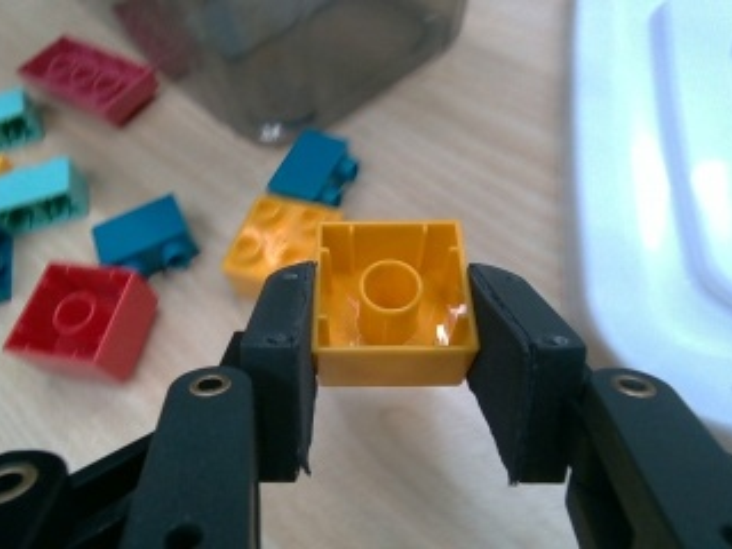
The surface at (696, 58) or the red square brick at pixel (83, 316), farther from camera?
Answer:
The surface at (696, 58).
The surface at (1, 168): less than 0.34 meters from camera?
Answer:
Yes.
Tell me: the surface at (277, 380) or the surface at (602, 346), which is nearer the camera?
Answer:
The surface at (277, 380).
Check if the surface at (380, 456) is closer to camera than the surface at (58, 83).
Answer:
Yes.
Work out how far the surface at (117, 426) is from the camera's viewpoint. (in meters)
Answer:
About 0.151 meters.
